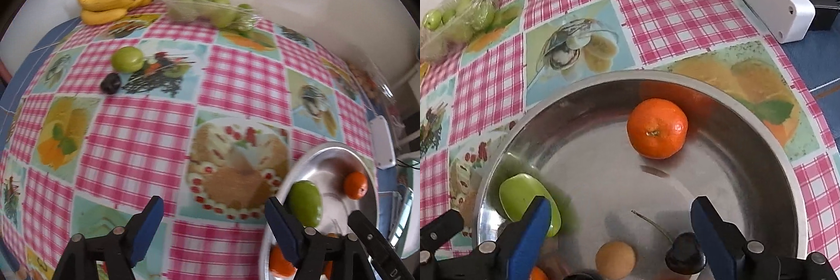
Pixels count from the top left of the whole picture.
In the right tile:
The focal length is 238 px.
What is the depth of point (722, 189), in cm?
14.9
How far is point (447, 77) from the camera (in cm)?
29.0
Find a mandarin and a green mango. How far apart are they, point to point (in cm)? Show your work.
Mandarin: pixel (657, 129), depth ≈ 14.4 cm
Green mango: pixel (522, 193), depth ≈ 15.4 cm
Gap across the image ≈ 10.2 cm
Depth gap = 15.4 - 14.4 = 1.0 cm
Distance = √(gap across the image² + depth gap²) = √(10.2² + 1.0²) = 10.2 cm
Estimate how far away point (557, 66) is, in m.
0.230
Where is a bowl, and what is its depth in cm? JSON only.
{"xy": [768, 139], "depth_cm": 12.3}
